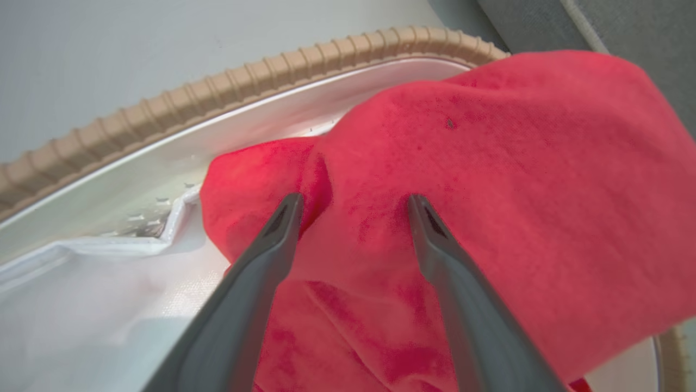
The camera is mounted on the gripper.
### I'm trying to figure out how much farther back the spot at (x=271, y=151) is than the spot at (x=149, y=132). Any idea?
Around 1.3 in.

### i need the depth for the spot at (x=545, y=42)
Around 9.1 in.

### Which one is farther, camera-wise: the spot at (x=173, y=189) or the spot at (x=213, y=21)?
The spot at (x=213, y=21).

